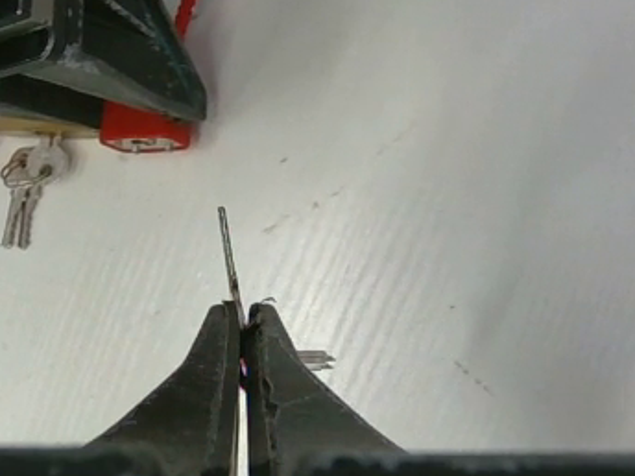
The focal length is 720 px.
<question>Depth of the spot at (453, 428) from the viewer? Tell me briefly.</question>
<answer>The camera is separated from the spot at (453, 428) by 22.4 cm.</answer>
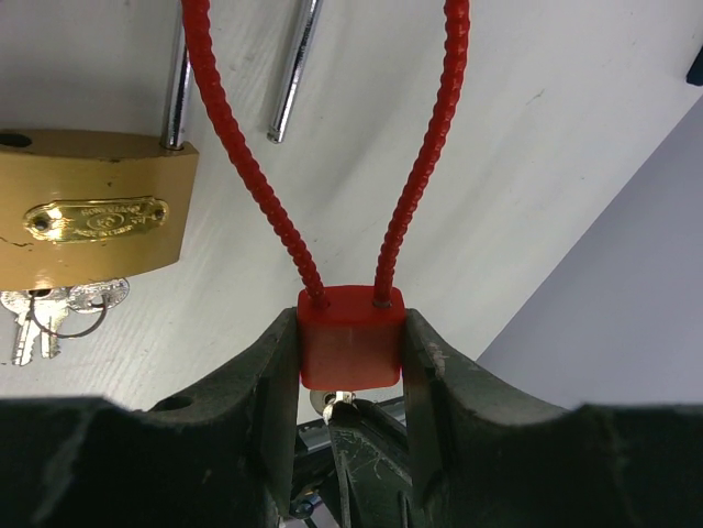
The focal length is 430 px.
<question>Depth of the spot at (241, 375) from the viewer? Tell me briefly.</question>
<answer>The camera is separated from the spot at (241, 375) by 8.9 cm.</answer>
